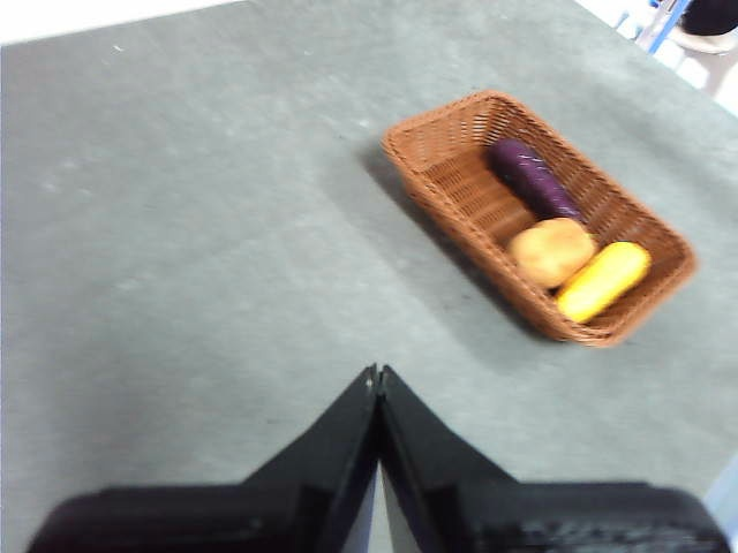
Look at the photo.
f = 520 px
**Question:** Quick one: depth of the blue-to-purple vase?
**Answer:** There isn't a blue-to-purple vase in this view.

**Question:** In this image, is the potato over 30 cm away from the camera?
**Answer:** Yep

